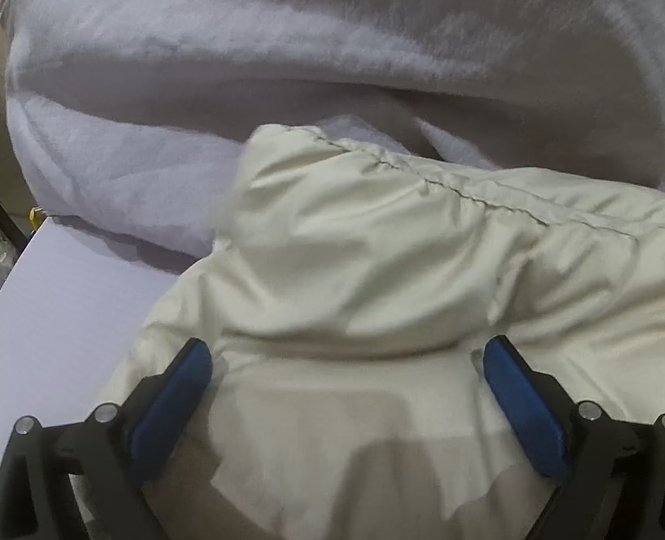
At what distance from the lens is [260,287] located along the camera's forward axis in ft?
0.383

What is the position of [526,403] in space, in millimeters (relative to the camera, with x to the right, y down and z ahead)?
(55, 39, 79)

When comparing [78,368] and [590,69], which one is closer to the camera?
[590,69]

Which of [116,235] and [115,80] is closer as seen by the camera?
[115,80]

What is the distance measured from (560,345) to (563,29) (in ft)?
0.397

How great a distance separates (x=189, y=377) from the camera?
94 millimetres

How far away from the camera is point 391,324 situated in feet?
0.358

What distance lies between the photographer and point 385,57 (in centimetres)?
10.8

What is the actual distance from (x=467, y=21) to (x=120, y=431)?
0.164m

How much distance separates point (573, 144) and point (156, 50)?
193mm

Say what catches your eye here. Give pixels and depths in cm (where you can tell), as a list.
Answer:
- bed sheet (49,320)
- large grey-lilac pillow (351,29): 10.4 cm

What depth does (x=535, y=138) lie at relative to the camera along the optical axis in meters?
0.118

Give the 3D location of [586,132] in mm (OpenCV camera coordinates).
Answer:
(109, -58, 105)

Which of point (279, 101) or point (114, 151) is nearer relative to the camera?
point (279, 101)

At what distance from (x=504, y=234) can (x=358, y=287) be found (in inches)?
2.14

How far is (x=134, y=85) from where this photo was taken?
130 mm

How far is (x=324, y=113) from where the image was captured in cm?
13.4

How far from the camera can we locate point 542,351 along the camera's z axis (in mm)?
112
